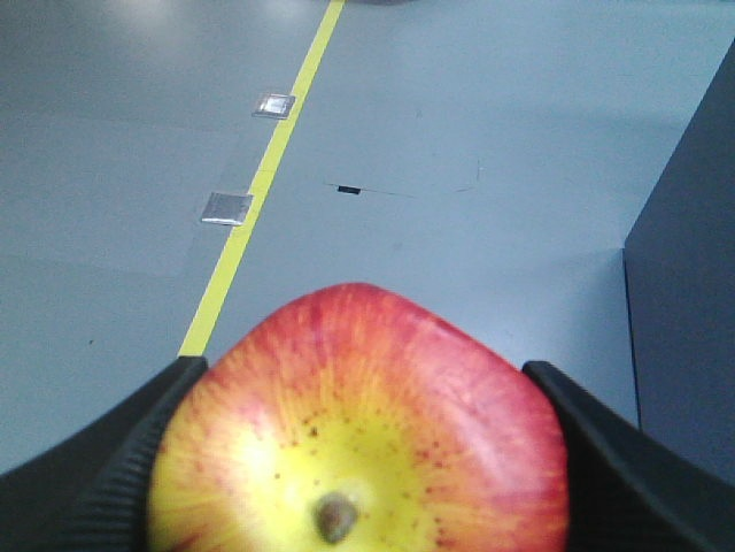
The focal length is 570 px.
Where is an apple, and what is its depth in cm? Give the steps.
Location: (358, 426)
Edge pixels: (172, 418), (556, 418)
Size in the image = 556 - 172 = 384 px
True size ~ 6.7 cm
Distance = focal length * true size / size in the image = 570 * 6.7 / 384 = 9.9 cm
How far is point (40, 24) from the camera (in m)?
2.211
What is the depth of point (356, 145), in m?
1.718
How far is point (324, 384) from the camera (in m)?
0.097
